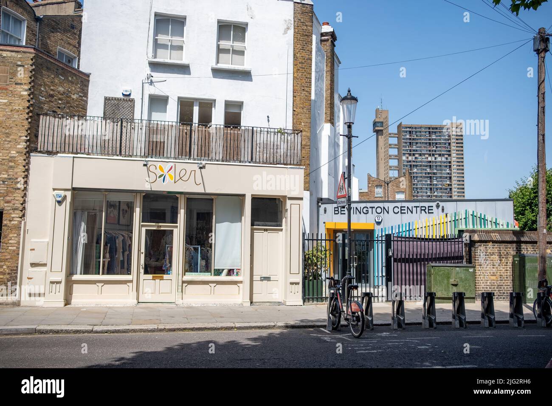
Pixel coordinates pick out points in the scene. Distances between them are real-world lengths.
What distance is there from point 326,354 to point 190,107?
1166 cm

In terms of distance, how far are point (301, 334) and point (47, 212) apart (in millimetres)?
8247

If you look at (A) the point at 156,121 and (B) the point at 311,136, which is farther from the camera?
(B) the point at 311,136

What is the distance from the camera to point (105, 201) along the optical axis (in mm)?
14516

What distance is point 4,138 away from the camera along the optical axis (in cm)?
1381

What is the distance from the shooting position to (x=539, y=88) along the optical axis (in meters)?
15.9

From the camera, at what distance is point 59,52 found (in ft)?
66.1

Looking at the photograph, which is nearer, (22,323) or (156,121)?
(22,323)

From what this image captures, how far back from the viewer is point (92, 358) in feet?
25.1

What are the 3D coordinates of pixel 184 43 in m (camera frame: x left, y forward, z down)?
(3.31, 17.44, -5.76)

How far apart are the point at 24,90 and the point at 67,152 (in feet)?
6.90

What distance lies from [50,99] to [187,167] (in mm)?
4721

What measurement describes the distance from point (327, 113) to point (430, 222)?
304 inches

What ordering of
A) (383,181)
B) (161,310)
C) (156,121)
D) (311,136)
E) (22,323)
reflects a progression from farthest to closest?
1. (383,181)
2. (311,136)
3. (156,121)
4. (161,310)
5. (22,323)

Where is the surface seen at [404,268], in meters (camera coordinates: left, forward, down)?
(-4.70, 17.70, 2.39)

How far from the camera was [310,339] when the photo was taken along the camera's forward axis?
10047 mm

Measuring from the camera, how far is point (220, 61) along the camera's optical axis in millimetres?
17797

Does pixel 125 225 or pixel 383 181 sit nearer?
pixel 125 225

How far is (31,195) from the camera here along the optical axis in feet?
45.4

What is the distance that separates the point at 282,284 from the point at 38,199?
7669mm

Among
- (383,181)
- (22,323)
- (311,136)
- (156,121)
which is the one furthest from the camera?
(383,181)

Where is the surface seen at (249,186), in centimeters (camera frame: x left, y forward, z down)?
(84, 1521, -53)

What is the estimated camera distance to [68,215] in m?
14.0
